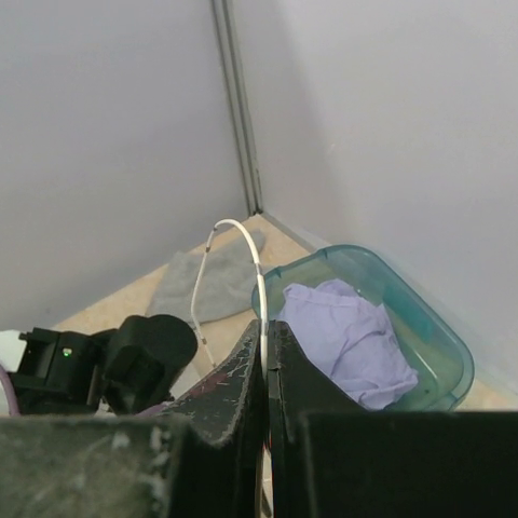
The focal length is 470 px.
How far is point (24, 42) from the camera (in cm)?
69.7
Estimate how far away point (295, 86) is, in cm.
82.4
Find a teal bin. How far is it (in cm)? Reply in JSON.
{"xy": [436, 353], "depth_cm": 75.3}
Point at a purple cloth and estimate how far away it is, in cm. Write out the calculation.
Position in the image: (341, 326)
Edges: (311, 288), (396, 398)
Apparent size = √((396 − 311)² + (398 − 288)²) = 139 px
True size ≈ 22.8 cm
Distance from the camera = focal length × true size / apparent size = 470 × 22.8 / 139 = 77.1 cm
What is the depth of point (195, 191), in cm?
103.4
